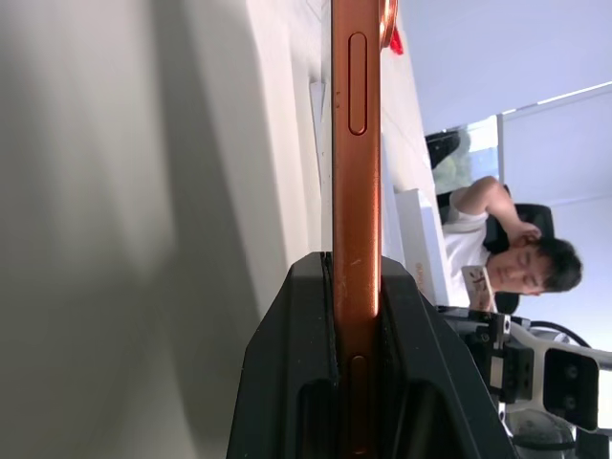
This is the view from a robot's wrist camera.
The surface at [154, 100] has a depth from the camera of 0.112 m.
Relative to the camera, the surface at [179, 207] sits at a depth of 0.112 m.
From the viewpoint of this photo, the surface at [130, 405] is 0.085 m away.
